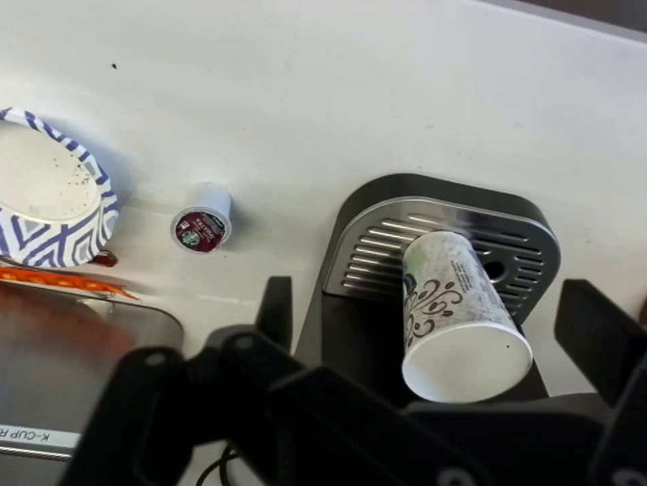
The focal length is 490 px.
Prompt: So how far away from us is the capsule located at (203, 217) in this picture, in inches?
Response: 15.9 in or so.

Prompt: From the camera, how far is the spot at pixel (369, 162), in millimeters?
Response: Roughly 407 mm from the viewpoint.

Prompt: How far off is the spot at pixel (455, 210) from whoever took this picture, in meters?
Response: Maybe 0.397 m.

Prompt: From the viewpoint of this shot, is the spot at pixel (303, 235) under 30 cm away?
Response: nope

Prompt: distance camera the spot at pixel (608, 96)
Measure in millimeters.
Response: Roughly 371 mm.

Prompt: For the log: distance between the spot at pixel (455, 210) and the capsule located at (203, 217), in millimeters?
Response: Around 204 mm, point to point.

